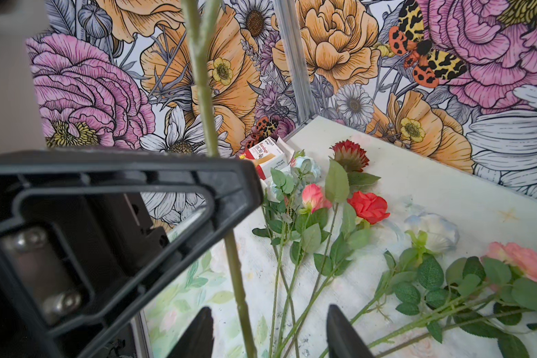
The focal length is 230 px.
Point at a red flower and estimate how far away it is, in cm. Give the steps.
Pixel: (370, 205)
Opposite edges: (359, 216), (380, 196)
Span in pixels = sqrt((380 - 359)^2 + (216 - 196)^2) = 29 px
Actual span ≈ 5.7 cm
Depth = focal length * actual span / span in pixels = 230 * 5.7 / 29 = 45.2 cm
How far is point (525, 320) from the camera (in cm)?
31.6
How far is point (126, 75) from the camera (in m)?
0.478
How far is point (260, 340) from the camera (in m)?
0.398
